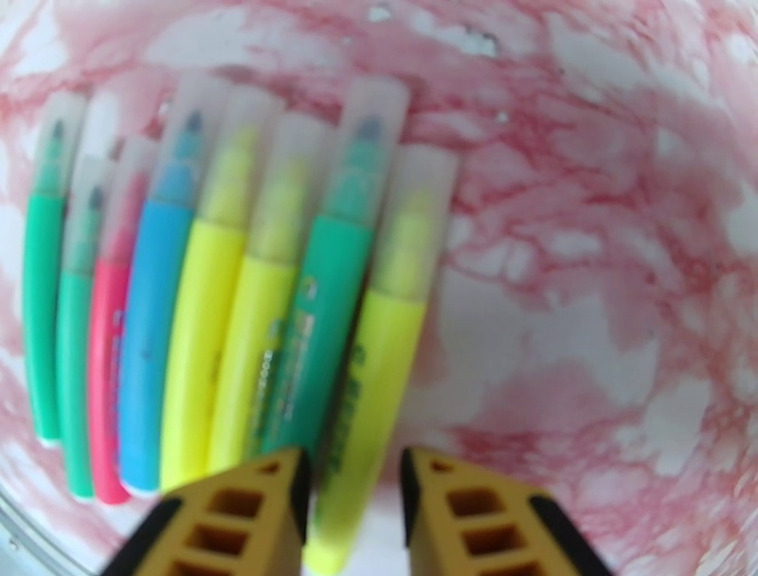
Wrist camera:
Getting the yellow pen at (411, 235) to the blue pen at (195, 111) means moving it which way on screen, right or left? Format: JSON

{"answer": "left"}

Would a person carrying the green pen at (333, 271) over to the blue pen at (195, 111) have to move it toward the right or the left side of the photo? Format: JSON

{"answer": "left"}

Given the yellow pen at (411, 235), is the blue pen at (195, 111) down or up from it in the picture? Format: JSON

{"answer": "up"}

